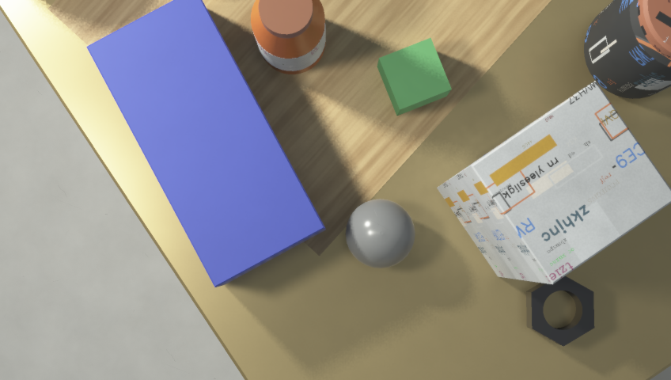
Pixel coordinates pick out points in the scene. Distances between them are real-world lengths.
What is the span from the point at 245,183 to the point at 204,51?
0.081m

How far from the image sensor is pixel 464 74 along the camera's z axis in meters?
0.773

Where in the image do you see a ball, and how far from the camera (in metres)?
(380, 233), 0.725 metres

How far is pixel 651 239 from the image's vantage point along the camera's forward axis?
0.768 m

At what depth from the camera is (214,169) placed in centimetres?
71.1

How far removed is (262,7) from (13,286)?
92.2 cm

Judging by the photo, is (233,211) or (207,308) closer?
(233,211)

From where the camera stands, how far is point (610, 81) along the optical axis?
2.439ft

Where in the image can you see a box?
(206, 139)

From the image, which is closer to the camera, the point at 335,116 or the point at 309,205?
the point at 309,205

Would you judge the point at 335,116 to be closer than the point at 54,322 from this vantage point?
Yes

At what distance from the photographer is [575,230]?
1.884 feet

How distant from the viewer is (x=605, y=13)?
0.718 meters

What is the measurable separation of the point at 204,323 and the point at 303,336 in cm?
74.0

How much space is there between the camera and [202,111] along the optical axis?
0.713 metres

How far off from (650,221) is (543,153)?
220 mm

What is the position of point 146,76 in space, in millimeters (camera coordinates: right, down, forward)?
(-111, -67, 714)

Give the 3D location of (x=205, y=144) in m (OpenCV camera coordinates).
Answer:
(-0.077, -0.027, 0.712)

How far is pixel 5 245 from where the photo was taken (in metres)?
1.492
